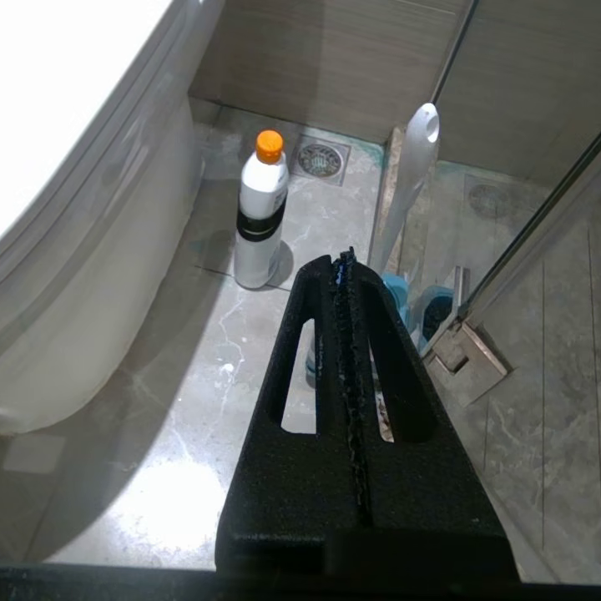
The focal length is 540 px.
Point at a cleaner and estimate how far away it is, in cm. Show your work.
Pixel: (265, 174)
Edge pixels: (238, 207), (283, 211)
Size in the image = √((283 − 238)² + (211 − 207)²) = 45 px
Real size ≈ 5.7 cm
Distance from the camera = focal length × real size / size in the image = 540 × 5.7 / 45 = 68.4 cm
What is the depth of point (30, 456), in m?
0.668
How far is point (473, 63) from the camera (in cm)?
77.9
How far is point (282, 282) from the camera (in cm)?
82.1
